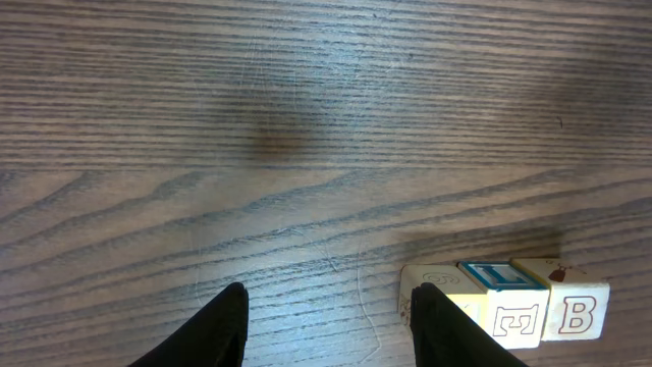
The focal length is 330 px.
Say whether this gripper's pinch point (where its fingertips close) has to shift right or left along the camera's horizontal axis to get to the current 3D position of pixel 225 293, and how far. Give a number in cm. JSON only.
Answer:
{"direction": "left", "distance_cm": 2.5}

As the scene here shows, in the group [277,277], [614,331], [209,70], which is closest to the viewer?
[209,70]

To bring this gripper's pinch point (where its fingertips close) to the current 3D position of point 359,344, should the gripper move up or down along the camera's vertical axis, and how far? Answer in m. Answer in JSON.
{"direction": "down", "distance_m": 0.053}

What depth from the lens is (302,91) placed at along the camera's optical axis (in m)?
0.149

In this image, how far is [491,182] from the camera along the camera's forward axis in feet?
0.550

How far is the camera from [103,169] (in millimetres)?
147

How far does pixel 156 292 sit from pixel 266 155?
0.283ft

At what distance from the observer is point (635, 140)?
0.172 meters

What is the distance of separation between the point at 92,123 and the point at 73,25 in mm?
40

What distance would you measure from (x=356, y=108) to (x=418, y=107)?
0.030 metres

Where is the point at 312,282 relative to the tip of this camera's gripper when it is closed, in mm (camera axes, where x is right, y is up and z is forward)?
(-7, -16, 73)

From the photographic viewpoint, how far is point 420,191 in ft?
0.540

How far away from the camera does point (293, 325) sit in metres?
0.172

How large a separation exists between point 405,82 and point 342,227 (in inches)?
2.97

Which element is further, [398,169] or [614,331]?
[614,331]

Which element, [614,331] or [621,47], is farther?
[614,331]

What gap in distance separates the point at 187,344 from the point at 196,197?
0.102 m

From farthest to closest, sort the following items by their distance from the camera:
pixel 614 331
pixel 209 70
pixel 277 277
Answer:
pixel 614 331 > pixel 277 277 > pixel 209 70

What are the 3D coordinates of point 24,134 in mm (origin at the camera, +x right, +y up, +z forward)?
(-130, 22, 141)

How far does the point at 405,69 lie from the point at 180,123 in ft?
0.344

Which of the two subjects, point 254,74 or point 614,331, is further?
point 614,331

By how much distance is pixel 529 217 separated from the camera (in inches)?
6.85

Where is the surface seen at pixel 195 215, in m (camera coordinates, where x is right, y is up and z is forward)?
(-0.062, -0.015, 0.155)

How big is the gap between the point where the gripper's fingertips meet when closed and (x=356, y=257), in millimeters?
74

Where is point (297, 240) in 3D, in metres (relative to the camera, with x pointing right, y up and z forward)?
(-0.014, -0.027, 0.163)

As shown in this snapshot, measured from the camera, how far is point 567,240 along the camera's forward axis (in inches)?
7.05

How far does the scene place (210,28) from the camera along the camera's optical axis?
0.140 m
